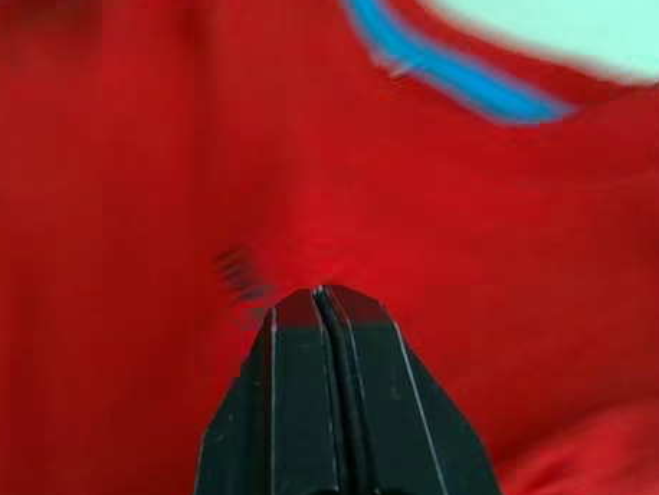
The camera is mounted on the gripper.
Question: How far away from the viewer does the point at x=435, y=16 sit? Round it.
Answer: 7 inches

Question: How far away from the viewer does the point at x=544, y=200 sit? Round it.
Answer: 6 inches

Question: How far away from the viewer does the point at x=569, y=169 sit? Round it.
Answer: 6 inches

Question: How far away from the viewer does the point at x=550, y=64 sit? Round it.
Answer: 7 inches

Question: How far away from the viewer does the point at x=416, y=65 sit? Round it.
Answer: 7 inches

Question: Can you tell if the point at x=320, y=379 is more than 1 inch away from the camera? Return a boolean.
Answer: True

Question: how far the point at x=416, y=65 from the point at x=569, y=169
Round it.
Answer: 2 inches

